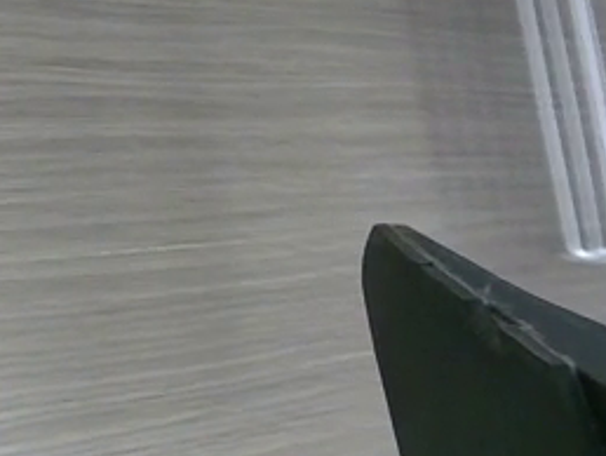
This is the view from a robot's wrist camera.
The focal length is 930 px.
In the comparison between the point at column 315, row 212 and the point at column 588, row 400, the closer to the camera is the point at column 588, row 400.
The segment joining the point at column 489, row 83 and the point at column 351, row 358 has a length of 16.8 cm.
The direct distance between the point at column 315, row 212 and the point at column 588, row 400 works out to 31.6 cm.
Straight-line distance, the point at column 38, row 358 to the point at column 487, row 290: 23.4 cm.
